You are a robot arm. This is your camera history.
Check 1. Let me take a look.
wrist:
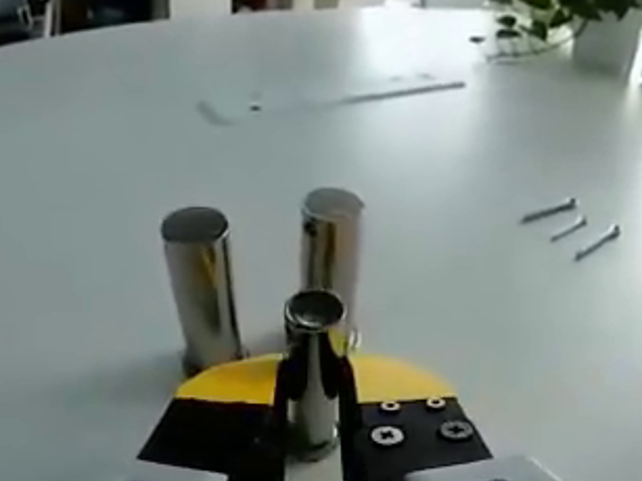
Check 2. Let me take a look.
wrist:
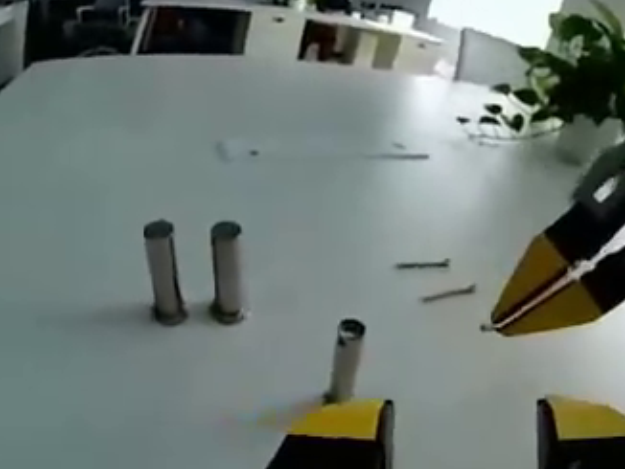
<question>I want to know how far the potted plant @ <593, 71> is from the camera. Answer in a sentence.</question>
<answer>I'd say 60.6 cm.</answer>
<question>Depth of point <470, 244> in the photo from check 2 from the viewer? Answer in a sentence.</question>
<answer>It's about 38.9 cm away.</answer>
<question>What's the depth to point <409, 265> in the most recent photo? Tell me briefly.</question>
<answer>Close to 34.5 cm.</answer>
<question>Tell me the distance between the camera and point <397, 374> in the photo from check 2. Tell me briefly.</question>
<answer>24.7 cm, roughly.</answer>
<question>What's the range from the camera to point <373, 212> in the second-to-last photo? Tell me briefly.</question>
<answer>Estimated at 25.5 cm.</answer>
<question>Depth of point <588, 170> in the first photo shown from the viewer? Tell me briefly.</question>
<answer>Depth: 31.2 cm.</answer>
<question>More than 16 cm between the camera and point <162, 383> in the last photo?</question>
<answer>yes</answer>
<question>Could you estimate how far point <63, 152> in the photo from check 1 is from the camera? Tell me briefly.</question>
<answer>29.7 cm or so.</answer>
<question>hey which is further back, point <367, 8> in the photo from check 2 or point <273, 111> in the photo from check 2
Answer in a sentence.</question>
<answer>Point <367, 8> in the photo from check 2 is farther.</answer>
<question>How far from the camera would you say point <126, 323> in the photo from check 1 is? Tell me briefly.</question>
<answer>17.4 cm from the camera.</answer>
